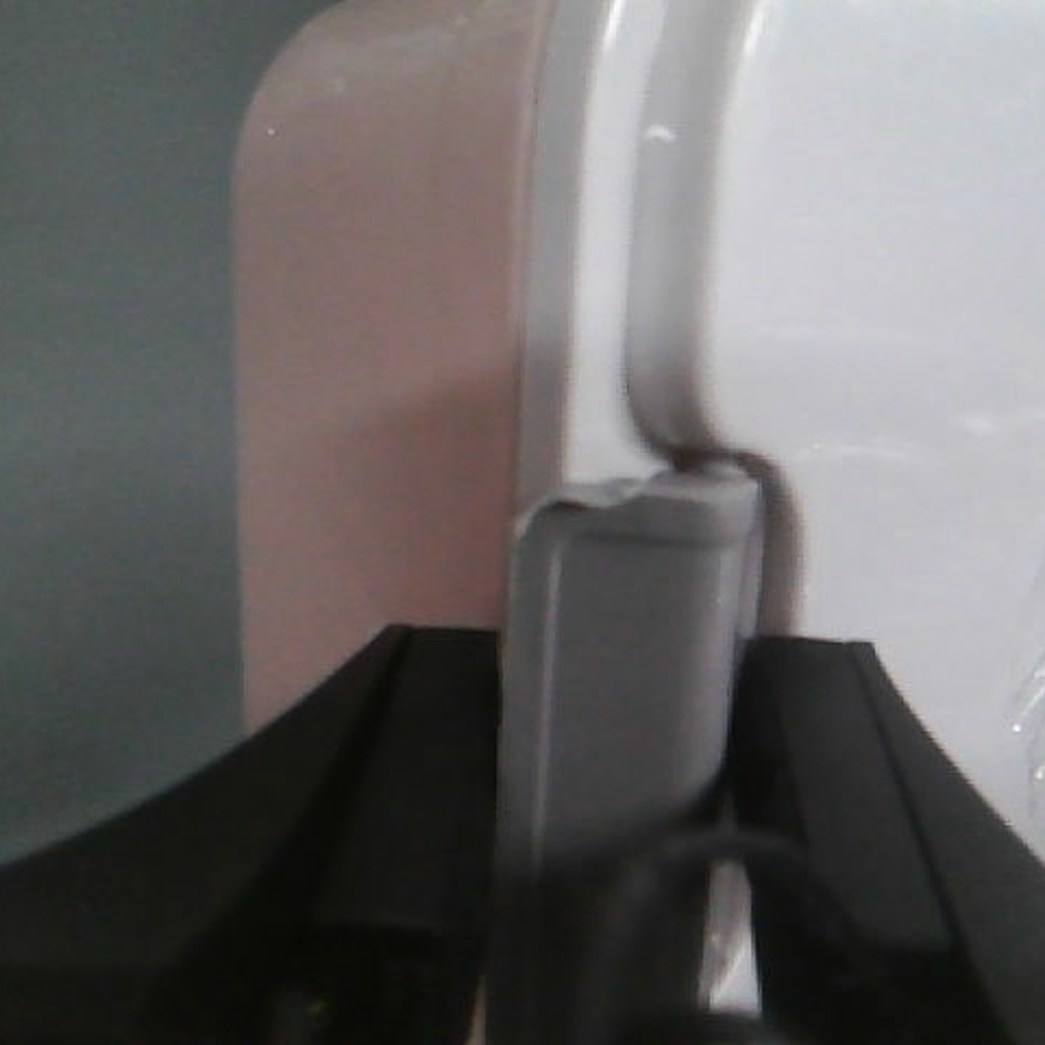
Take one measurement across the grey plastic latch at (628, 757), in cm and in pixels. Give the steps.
True size ~ 1.9 cm
Endpoints: (500, 750), (720, 763)
Apparent size = sqrt((720 - 500)**2 + (763 - 750)**2) = 220 px
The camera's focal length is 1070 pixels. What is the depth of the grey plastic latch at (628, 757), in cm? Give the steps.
Distance = focal length * true size / apparent size = 1070 * 1.9 / 220 = 9.2 cm
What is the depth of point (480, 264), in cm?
10.1
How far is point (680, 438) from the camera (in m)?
0.104
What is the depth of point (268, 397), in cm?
13.3
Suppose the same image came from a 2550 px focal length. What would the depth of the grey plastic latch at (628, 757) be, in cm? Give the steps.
Distance = focal length * true size / apparent size = 2550 * 1.9 / 220 = 22.0 cm
